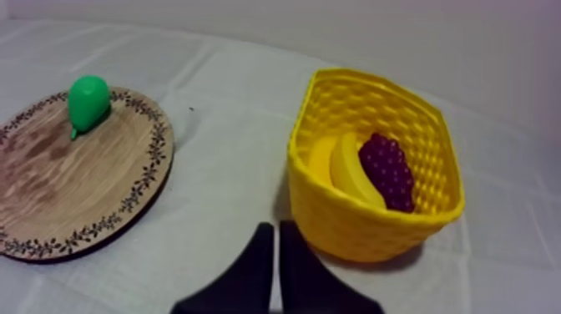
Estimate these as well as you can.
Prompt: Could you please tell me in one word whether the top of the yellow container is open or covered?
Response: Open

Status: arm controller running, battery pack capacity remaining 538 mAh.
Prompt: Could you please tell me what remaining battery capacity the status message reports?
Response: 538 mAh remaining

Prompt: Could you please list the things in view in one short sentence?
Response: A round wooden board with a green pear-shaped object, and a yellow basket holding a yellow banana-like item and purple grapes, are on a pale cloth, with dark gripper fingers in front.

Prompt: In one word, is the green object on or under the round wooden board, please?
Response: On

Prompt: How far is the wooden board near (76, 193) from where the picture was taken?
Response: 0.315 metres

